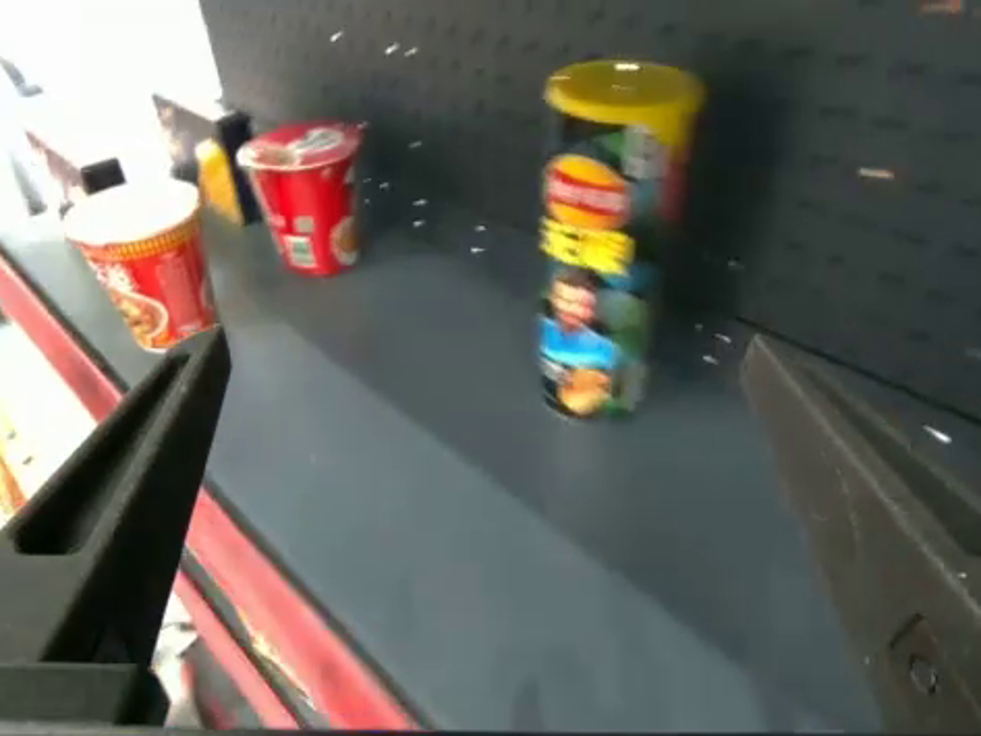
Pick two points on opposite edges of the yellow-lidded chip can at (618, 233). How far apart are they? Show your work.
True size ~ 20.3 cm
Edges: (610, 413), (626, 61)
Size in pixels = sqrt((626 - 610)**2 + (413 - 61)**2) = 352 px
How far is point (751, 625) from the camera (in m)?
0.337
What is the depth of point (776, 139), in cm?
37.8
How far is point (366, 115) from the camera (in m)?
0.623
